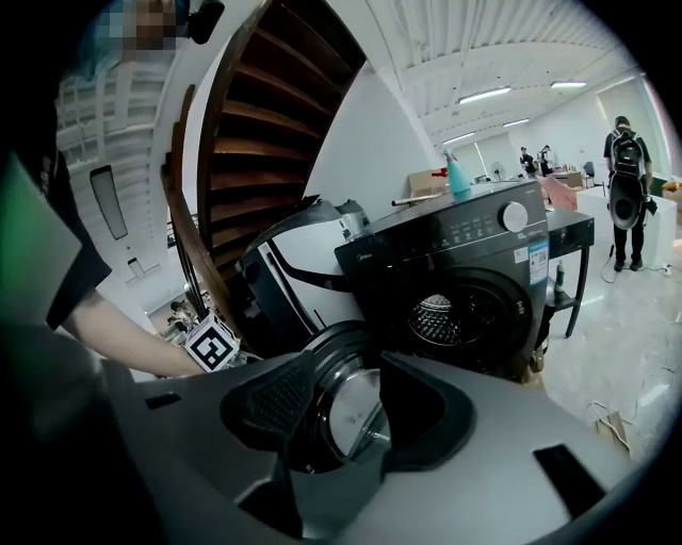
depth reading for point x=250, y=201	1.38 metres.
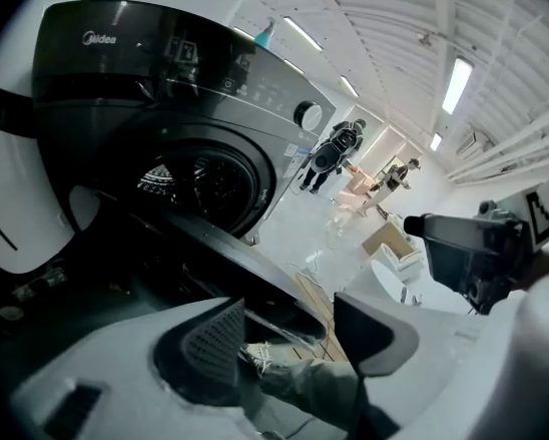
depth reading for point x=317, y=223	2.10 metres.
